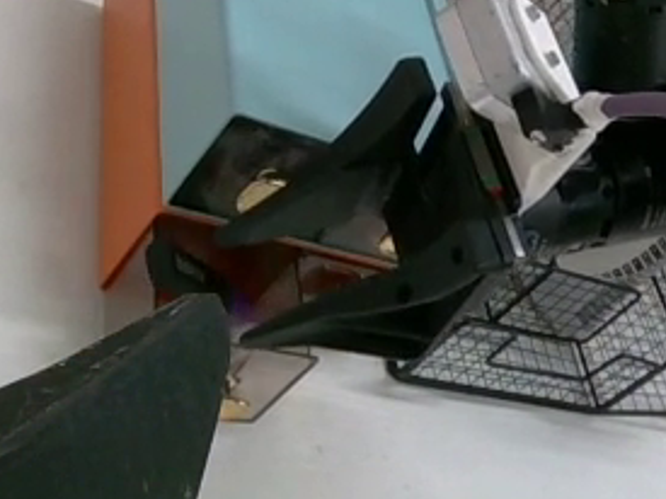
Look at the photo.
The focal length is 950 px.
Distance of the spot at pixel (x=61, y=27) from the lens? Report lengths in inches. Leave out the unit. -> 24.1
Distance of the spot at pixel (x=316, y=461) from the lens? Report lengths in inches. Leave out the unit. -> 20.5
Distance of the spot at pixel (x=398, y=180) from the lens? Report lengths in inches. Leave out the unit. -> 16.0
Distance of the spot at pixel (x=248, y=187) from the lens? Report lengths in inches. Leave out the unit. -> 17.7
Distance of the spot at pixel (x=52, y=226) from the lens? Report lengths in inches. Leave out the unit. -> 20.5
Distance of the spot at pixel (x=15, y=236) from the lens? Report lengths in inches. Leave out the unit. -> 19.9
